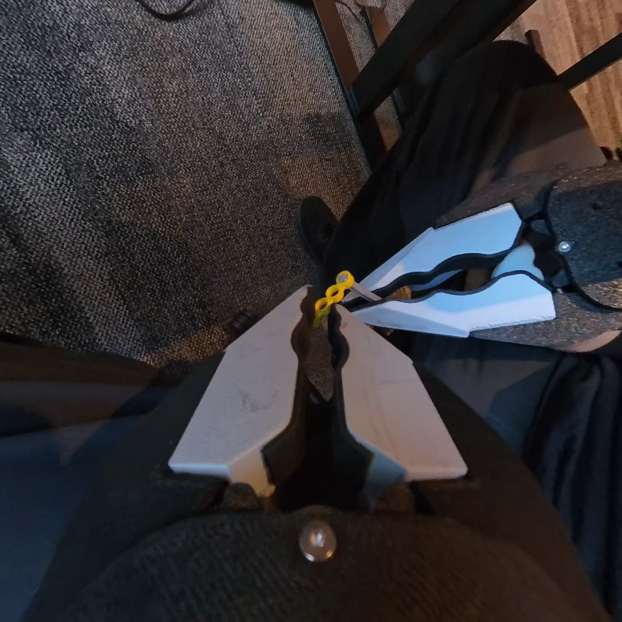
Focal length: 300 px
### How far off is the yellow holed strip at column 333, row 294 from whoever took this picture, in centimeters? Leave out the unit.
14.1

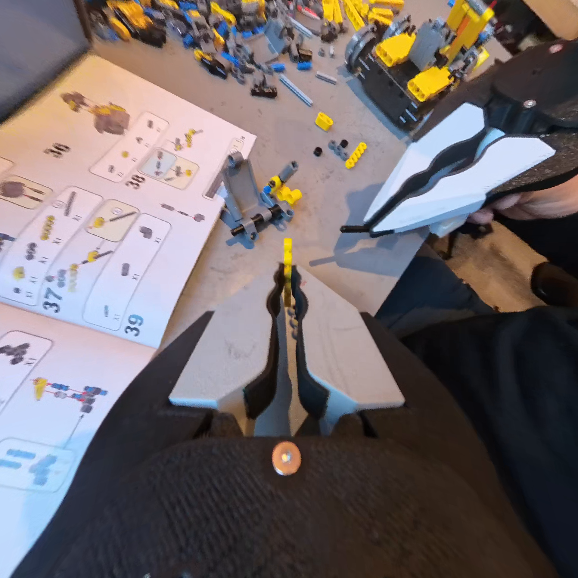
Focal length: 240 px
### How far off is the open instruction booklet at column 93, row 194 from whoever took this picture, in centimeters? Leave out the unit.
14.0

